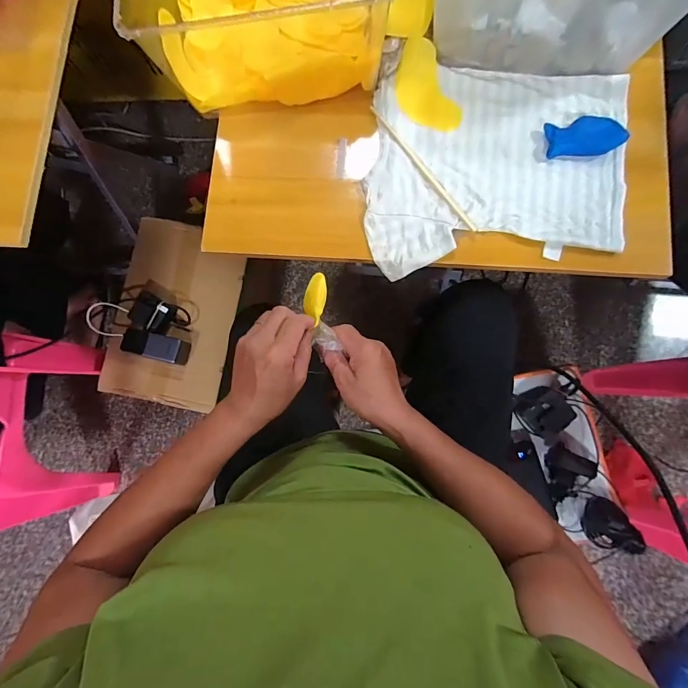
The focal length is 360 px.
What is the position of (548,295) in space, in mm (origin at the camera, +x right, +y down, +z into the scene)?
(539, -128, 935)

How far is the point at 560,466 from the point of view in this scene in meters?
0.68

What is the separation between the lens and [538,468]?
68.9cm

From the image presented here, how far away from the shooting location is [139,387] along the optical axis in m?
0.78

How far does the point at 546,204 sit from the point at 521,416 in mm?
406

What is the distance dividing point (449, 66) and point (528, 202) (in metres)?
0.22

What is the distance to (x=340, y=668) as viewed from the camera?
18.2 cm

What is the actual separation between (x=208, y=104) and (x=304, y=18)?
17.1 cm

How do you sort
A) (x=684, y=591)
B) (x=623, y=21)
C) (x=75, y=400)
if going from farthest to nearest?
1. (x=75, y=400)
2. (x=684, y=591)
3. (x=623, y=21)

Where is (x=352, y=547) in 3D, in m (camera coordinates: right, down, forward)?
(0.006, 0.135, 0.236)

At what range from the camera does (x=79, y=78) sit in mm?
1042

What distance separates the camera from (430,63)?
0.48m

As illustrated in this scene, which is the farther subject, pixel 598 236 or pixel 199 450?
pixel 598 236

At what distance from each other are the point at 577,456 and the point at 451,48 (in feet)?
2.32

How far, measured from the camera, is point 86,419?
1.00m

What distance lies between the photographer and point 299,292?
39.61 inches

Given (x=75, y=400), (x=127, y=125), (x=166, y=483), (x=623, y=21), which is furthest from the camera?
(x=127, y=125)

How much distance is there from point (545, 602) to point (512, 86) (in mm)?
588

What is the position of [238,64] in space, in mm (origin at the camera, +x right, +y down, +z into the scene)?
(-147, -390, 496)

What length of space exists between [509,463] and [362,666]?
1.946 ft

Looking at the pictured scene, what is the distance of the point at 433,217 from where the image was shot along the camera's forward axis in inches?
18.19

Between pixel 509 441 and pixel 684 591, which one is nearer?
pixel 509 441

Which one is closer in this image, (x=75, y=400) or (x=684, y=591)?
(x=684, y=591)
